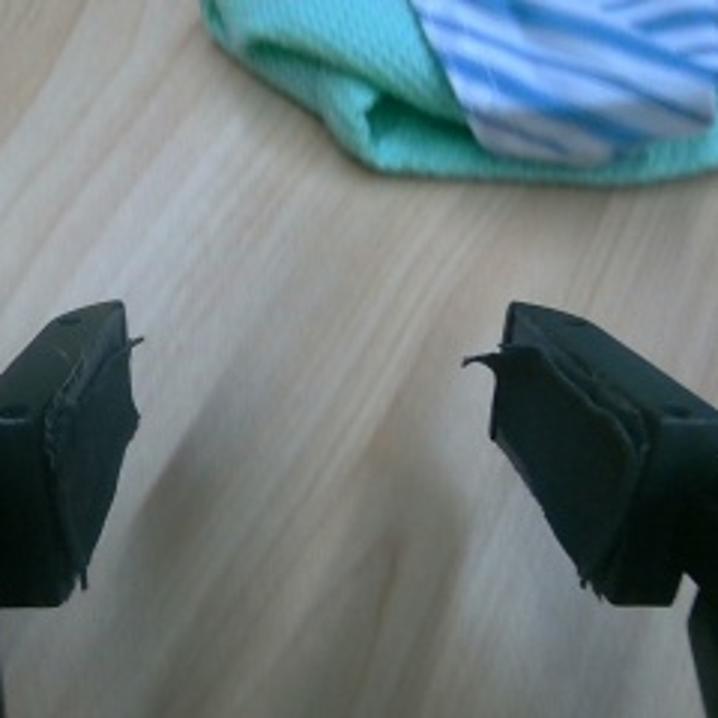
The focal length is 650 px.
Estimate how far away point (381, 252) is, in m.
0.14
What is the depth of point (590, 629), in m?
0.11
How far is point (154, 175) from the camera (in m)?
0.15
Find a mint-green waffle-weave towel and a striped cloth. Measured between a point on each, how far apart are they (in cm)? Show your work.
Mint-green waffle-weave towel: at (336, 52), depth ≈ 13.5 cm
Striped cloth: at (584, 76), depth ≈ 12.5 cm
Offset in the image plane ≈ 4.8 cm
Depth offset = 13.5 - 12.5 = 1.0 cm
Distance = √(offset in the image plane² + depth offset²) = √(4.8² + 1.0²) = 4.9 cm
